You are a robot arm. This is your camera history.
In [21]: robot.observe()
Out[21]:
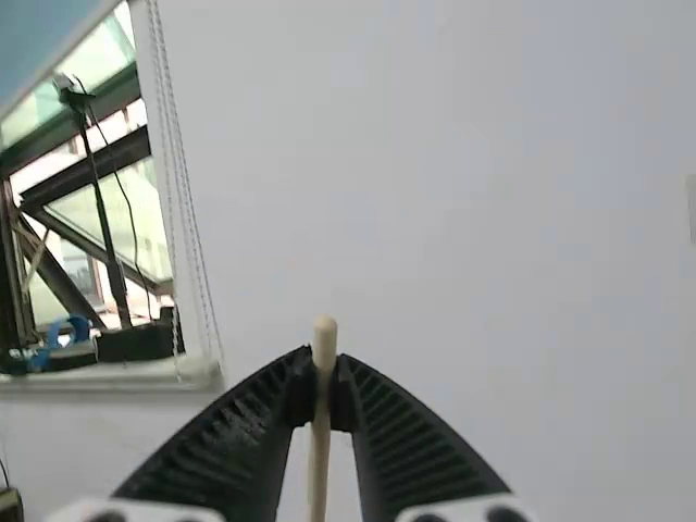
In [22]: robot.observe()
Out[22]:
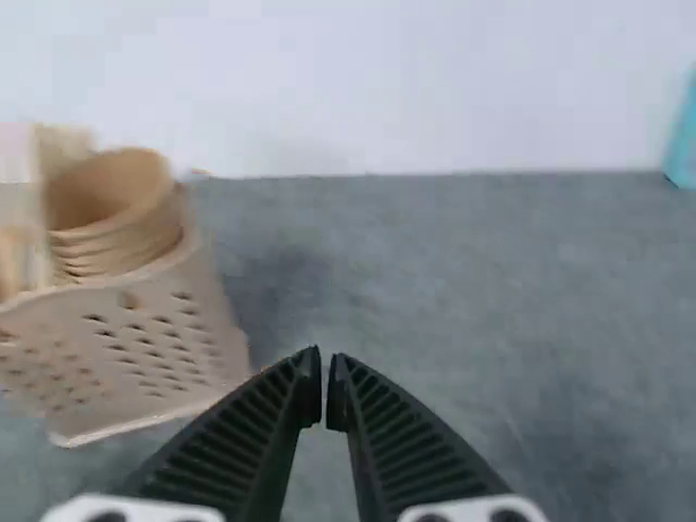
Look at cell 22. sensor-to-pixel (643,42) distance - 44 centimetres.
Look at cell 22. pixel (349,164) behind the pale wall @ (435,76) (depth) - 8 centimetres.
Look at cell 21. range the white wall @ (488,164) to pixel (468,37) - 11 centimetres.
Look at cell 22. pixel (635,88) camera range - 47 centimetres.
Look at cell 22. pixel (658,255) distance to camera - 39 centimetres.
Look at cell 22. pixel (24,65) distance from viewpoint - 48 centimetres.
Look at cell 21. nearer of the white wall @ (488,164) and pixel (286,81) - The white wall @ (488,164).
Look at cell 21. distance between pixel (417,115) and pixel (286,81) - 16 centimetres.
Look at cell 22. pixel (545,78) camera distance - 47 centimetres.
